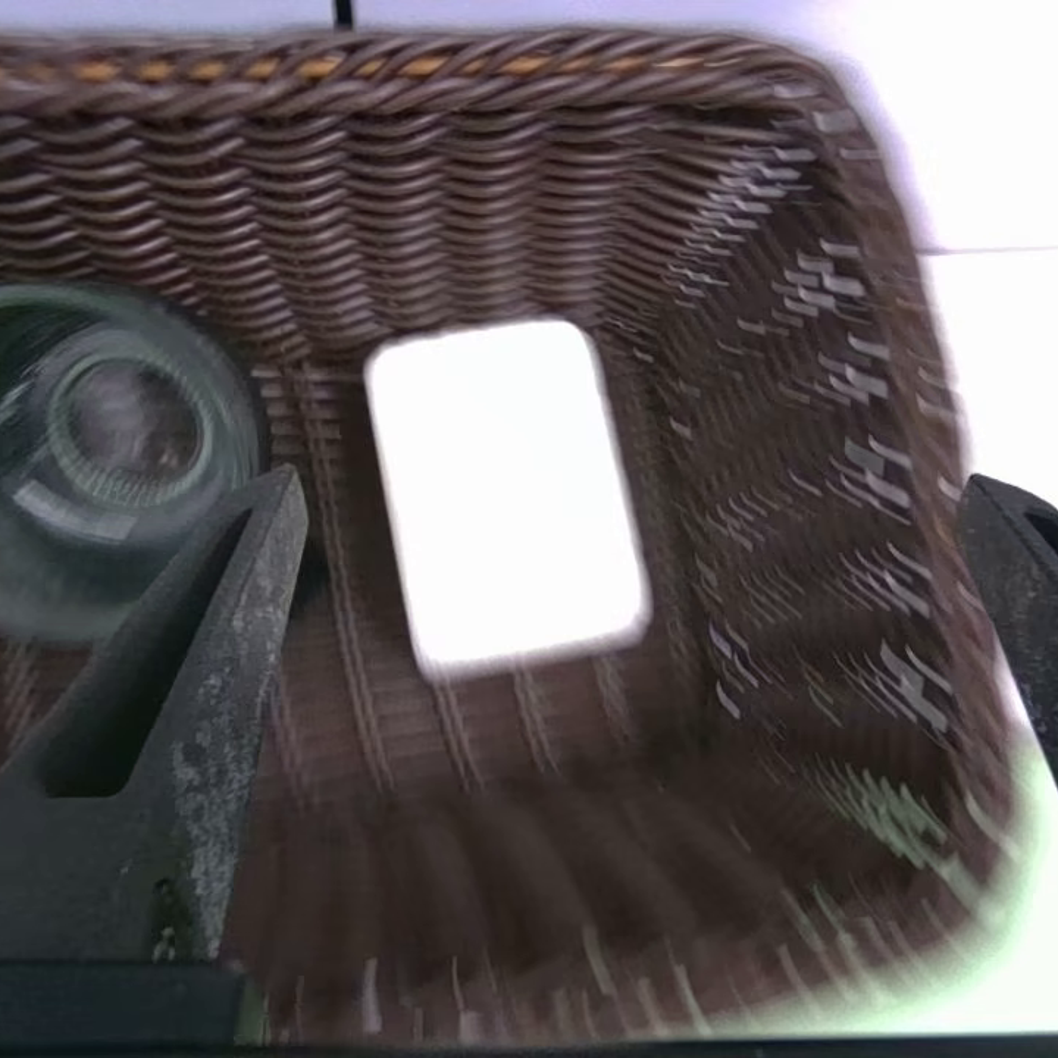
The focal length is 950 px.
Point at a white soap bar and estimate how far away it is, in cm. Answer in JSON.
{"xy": [500, 460], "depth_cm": 28.3}
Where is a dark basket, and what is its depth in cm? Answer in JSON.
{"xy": [604, 847], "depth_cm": 22.1}
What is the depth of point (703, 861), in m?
0.21
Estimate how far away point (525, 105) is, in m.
0.20
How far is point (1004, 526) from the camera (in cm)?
11.6
